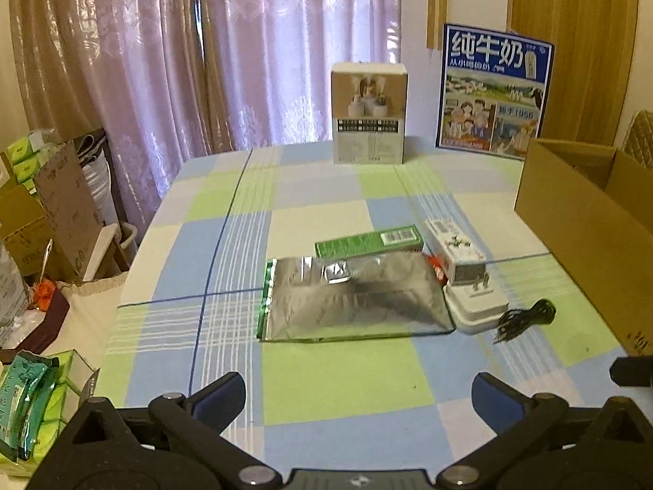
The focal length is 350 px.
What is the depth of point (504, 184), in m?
0.580
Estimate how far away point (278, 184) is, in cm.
56.5
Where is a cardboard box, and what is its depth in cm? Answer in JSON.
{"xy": [621, 231], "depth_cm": 29.3}
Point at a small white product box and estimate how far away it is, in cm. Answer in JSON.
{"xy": [369, 94], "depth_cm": 52.6}
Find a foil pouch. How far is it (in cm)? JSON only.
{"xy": [388, 294], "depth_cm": 32.2}
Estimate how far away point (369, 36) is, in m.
1.169
